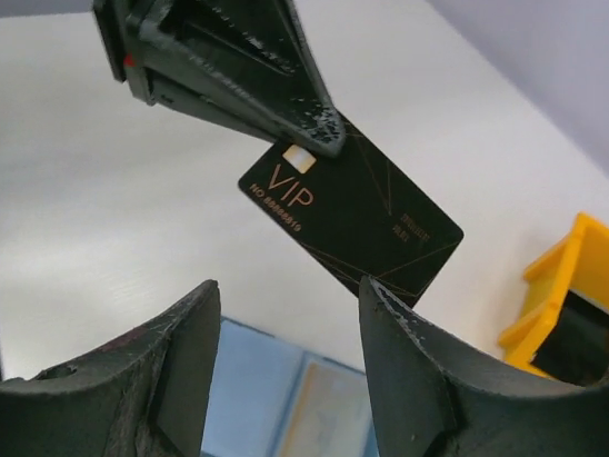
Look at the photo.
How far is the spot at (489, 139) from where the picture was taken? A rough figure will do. Roughly 578 mm from the viewpoint.
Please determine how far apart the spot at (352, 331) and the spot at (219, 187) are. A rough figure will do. It comes to 193 mm.
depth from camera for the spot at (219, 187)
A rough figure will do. I'd say 438 mm.
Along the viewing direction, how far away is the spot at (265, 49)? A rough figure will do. The camera is 163 mm from the spot at (265, 49).
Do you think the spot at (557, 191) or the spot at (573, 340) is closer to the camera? Pretty sure it's the spot at (573, 340).
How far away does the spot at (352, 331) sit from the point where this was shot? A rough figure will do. Estimated at 376 mm.
